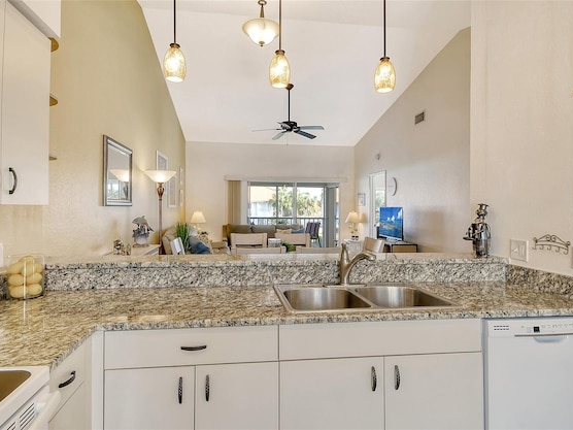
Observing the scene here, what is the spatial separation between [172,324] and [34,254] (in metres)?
0.87

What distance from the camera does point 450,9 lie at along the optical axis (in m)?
3.67

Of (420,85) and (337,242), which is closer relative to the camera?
(420,85)

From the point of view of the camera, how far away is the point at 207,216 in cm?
744

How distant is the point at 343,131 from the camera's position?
7.16 meters

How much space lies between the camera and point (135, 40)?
362 cm

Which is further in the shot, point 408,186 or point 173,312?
point 408,186

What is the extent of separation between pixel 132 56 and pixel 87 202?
6.14 ft

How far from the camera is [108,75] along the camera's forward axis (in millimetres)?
2861

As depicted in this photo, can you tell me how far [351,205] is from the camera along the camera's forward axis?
318 inches

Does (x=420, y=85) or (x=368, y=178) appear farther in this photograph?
(x=368, y=178)

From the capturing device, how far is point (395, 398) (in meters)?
1.33

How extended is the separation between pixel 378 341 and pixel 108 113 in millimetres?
2773

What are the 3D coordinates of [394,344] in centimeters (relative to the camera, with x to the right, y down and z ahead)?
(42, 51, 134)

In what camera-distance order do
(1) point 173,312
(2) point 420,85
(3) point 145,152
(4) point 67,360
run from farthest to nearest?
1. (2) point 420,85
2. (3) point 145,152
3. (1) point 173,312
4. (4) point 67,360

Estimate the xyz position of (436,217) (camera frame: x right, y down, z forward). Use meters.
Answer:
(2.08, 0.03, 4.77)

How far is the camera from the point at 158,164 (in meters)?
4.70

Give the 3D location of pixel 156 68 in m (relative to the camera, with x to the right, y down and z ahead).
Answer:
(-1.76, -1.97, 4.56)

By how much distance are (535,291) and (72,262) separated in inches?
90.3

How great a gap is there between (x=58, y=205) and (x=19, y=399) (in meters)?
1.65

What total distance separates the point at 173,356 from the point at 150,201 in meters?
3.44

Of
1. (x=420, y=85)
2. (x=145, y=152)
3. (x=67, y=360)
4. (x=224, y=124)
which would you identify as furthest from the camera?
(x=224, y=124)

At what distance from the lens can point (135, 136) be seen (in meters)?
3.67
